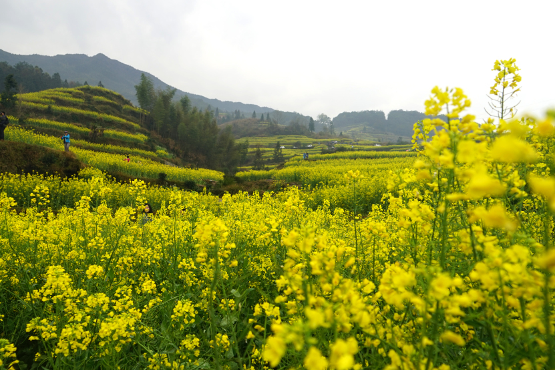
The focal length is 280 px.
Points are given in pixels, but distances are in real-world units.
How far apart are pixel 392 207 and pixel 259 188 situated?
1499 cm

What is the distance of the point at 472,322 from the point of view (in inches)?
62.8

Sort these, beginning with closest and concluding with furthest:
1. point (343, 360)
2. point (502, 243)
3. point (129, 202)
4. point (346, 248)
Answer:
point (343, 360)
point (502, 243)
point (346, 248)
point (129, 202)

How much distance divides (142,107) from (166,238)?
175ft

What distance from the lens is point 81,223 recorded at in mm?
4487

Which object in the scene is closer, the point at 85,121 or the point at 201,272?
the point at 201,272

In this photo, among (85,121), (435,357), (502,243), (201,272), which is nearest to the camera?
(435,357)

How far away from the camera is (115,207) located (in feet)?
35.1

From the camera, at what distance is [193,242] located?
4.28 meters

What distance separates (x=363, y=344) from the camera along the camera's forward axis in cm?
161

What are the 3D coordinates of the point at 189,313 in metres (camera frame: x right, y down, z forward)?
(-0.72, 1.04, 2.15)

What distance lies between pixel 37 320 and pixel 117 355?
696 millimetres

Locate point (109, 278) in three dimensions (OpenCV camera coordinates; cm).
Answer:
(-202, 113, 312)

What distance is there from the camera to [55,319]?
206 cm

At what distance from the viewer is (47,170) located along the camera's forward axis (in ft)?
42.3

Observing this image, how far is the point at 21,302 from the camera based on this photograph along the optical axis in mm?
2534

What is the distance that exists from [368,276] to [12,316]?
3.82m

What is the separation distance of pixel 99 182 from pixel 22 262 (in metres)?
2.18

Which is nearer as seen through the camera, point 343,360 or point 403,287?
point 343,360

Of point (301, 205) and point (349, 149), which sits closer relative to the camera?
point (301, 205)

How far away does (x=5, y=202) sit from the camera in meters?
4.02

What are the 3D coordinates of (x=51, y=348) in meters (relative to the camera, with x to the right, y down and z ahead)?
(-2.09, 1.51, 2.34)

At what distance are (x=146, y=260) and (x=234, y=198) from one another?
6.12 m
